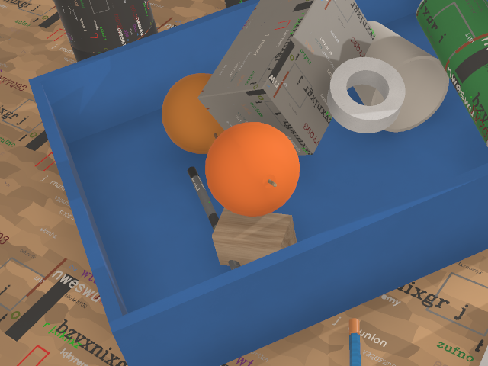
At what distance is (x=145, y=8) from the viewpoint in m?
0.77

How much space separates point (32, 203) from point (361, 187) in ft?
0.93

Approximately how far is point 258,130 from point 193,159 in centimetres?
14.9

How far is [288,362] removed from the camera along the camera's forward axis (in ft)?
1.73

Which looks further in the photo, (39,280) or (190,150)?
(190,150)

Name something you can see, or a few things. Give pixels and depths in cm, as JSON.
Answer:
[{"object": "block", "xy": [252, 236], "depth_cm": 56.6}]

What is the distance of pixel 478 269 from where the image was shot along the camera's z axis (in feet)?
1.82

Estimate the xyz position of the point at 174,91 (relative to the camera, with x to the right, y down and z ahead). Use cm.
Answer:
(-5.8, -7.6, 65.5)

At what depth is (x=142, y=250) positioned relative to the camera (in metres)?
0.62

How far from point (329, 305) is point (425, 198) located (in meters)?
0.10

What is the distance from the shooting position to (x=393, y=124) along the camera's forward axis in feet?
2.18

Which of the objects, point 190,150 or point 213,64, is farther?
point 213,64

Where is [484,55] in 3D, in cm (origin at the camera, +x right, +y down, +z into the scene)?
(17.7, -9.4, 58.3)

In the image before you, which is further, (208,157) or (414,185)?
(414,185)

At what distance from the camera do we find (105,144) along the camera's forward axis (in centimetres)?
72.3

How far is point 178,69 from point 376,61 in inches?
8.01

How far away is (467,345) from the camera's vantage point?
0.51m

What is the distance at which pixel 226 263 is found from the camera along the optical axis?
23.29 inches
